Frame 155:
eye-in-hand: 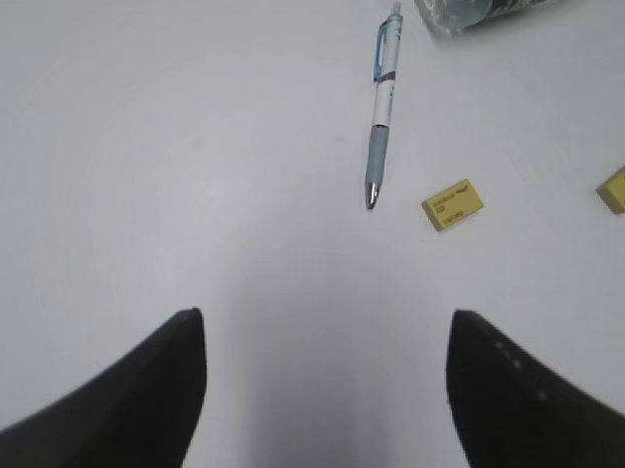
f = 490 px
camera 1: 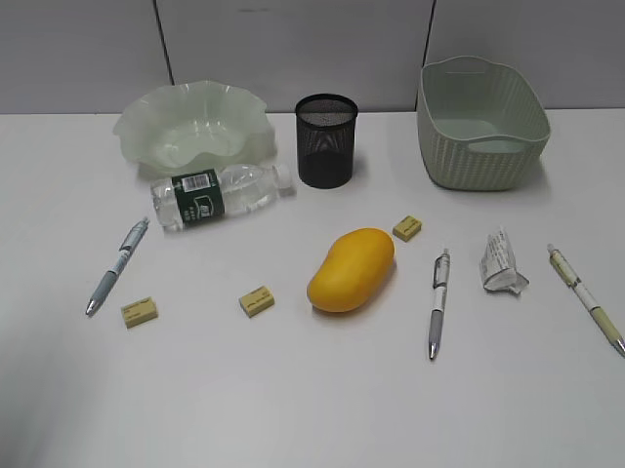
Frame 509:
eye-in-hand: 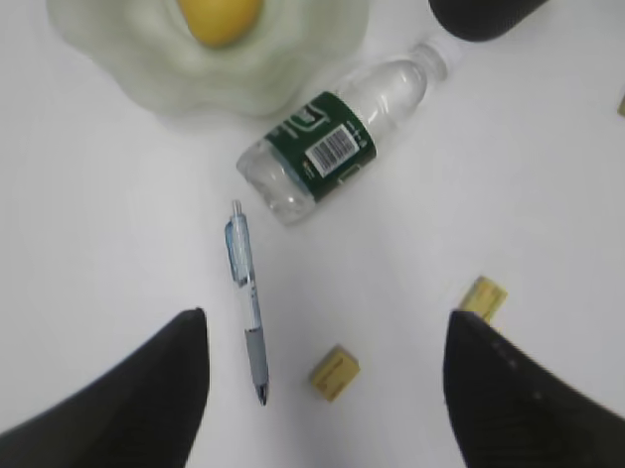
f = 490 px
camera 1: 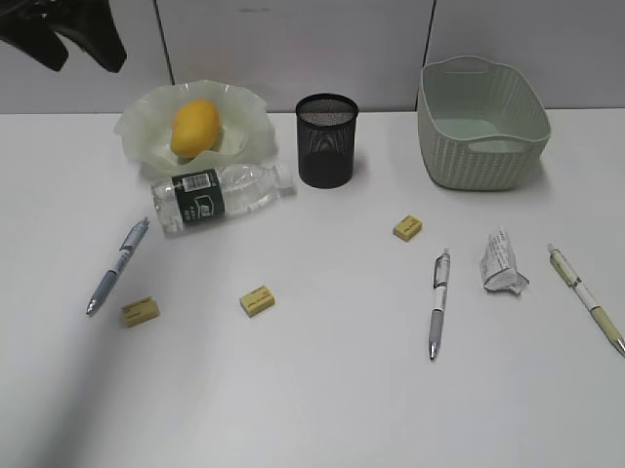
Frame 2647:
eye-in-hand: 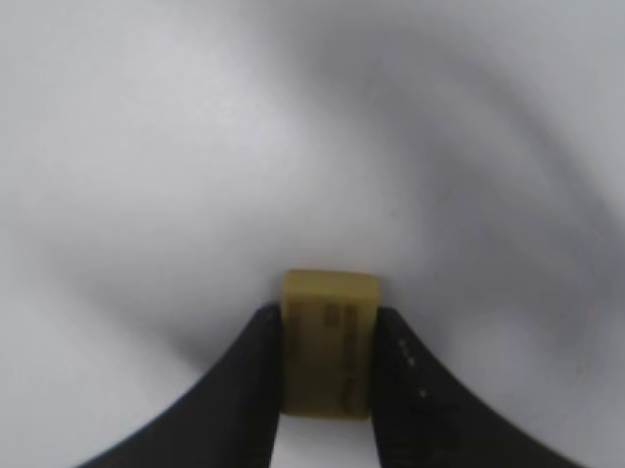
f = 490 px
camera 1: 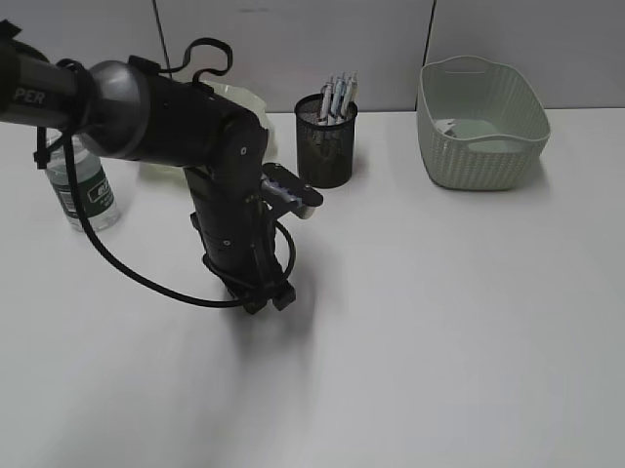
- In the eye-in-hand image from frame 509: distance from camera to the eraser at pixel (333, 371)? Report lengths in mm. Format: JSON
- {"result_mm": 357}
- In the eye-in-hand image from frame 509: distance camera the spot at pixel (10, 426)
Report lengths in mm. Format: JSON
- {"result_mm": 340}
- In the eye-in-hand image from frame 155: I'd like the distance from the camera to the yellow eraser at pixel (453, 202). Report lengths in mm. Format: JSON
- {"result_mm": 302}
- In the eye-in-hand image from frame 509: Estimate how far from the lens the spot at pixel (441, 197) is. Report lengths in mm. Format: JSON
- {"result_mm": 371}
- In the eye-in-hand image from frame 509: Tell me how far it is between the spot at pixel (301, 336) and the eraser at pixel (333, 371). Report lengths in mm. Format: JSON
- {"result_mm": 33}
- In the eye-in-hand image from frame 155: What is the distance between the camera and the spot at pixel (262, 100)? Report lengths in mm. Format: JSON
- {"result_mm": 312}
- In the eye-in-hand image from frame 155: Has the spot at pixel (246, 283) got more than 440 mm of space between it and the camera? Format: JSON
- {"result": false}
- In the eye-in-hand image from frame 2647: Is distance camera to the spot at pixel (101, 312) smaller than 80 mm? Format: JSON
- {"result": false}
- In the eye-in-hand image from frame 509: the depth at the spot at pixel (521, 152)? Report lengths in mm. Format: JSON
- {"result_mm": 378}
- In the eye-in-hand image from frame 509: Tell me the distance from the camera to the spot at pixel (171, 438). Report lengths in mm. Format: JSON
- {"result_mm": 97}
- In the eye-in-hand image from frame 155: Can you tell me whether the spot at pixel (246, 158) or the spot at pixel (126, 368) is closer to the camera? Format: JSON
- {"result": "spot at pixel (126, 368)"}
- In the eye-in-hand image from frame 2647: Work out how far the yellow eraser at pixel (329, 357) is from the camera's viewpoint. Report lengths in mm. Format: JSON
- {"result_mm": 113}
